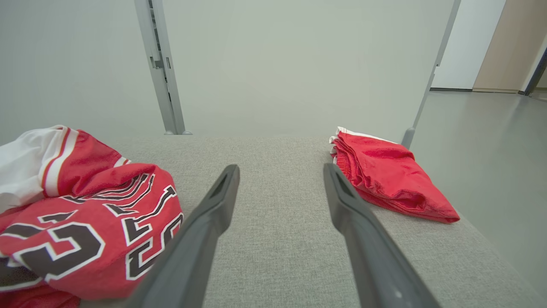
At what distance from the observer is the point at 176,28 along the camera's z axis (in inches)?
25.36

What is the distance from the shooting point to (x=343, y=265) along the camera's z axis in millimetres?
214

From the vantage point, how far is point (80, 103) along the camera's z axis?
0.721 meters

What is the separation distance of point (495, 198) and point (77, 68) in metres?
2.007

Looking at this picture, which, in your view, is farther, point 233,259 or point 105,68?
point 105,68

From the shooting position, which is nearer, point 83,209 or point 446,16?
point 83,209

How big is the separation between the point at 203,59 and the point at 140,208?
0.622 metres

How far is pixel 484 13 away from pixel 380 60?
2.875 metres

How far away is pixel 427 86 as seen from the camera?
82.1 cm

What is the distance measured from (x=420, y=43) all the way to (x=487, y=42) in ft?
9.494

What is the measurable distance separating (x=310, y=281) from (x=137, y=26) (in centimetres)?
81.6

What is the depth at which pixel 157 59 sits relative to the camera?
2.243 feet

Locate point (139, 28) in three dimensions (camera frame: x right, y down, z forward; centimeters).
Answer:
(-41.6, -39.0, 63.7)

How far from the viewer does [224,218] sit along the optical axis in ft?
0.270

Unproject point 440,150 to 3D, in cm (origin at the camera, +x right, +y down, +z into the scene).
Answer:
(126.0, -2.2, 154.3)

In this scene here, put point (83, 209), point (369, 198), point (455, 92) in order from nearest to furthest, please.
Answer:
1. point (83, 209)
2. point (369, 198)
3. point (455, 92)

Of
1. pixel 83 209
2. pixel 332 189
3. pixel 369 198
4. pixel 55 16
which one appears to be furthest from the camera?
pixel 55 16

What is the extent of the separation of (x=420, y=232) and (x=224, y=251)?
9.36 inches

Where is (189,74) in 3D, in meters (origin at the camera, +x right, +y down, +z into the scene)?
(-0.286, -0.270, 0.712)

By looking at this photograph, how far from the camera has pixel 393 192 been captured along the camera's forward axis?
0.890ft

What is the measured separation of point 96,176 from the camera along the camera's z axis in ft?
0.754

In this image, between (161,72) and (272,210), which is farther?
(161,72)

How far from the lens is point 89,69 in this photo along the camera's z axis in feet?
2.212
